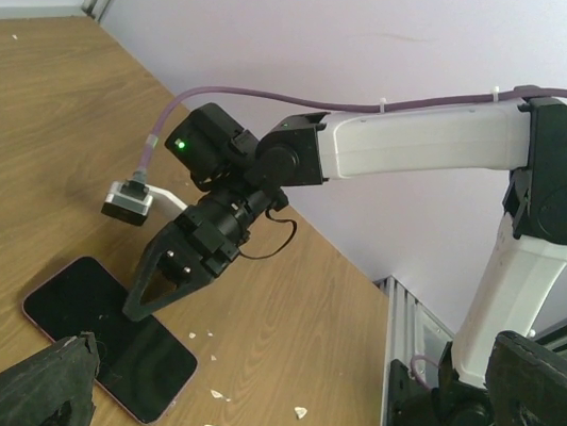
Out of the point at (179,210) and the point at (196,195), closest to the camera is the point at (179,210).
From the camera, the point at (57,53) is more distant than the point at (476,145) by 20.3 centimetres.
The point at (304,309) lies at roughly 57.5 centimetres from the camera.
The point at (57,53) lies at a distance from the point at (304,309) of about 47.9 centimetres.
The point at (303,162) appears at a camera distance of 39.3 centimetres.
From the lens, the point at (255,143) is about 44.2 centimetres away.
